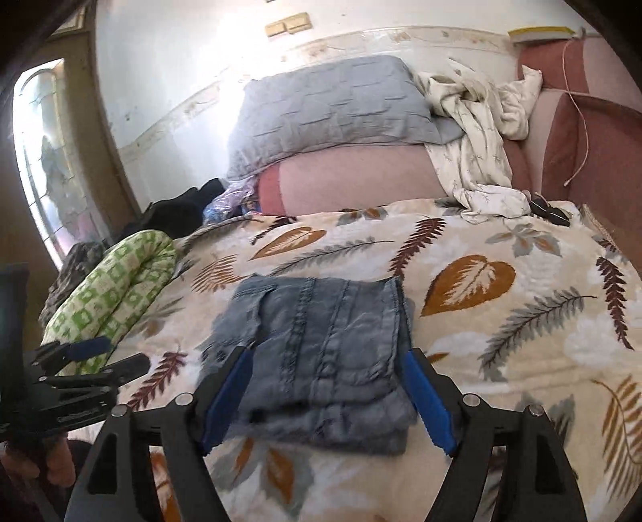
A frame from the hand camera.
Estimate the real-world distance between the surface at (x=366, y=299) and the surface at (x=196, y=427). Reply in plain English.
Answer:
The segment joining the surface at (x=366, y=299) and the surface at (x=196, y=427) has a length of 23.0 cm.
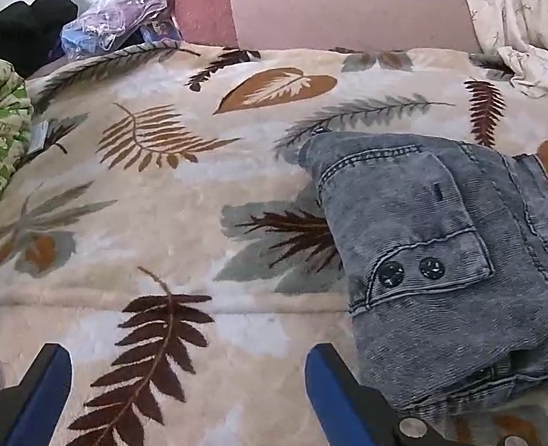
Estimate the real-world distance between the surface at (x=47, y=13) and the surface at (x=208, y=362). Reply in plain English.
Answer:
The segment joining the surface at (x=47, y=13) and the surface at (x=208, y=362) has a length of 79.9 cm.
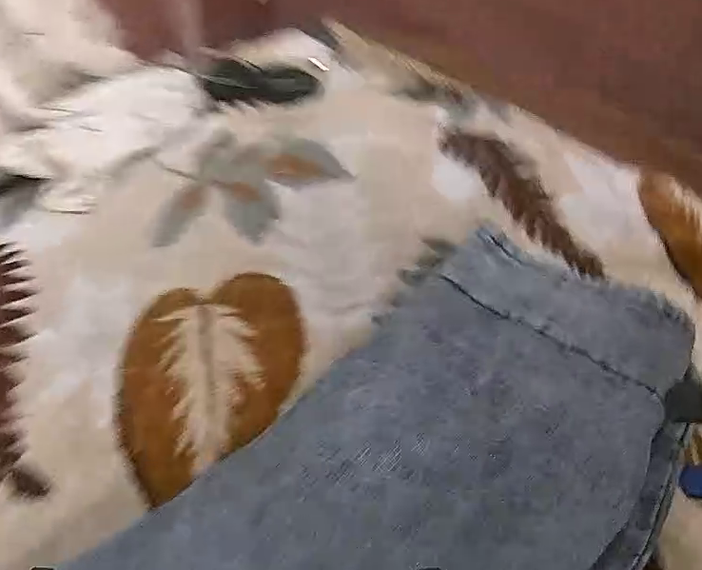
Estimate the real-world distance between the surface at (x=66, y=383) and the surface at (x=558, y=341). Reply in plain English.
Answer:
The segment joining the surface at (x=66, y=383) and the surface at (x=558, y=341) has a length of 28.0 cm.
